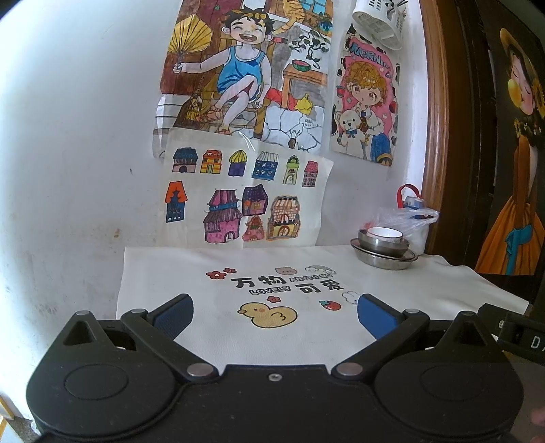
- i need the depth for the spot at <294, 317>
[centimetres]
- 30.4 centimetres.
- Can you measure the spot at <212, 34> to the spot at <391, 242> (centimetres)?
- Estimated: 58.2 centimetres.
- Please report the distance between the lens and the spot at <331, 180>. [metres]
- Roughly 0.614 metres.
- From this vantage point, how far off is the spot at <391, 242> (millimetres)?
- About 515 millimetres from the camera.
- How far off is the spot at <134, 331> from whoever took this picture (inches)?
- That's 2.8 inches.
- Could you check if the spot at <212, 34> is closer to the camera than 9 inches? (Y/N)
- N.
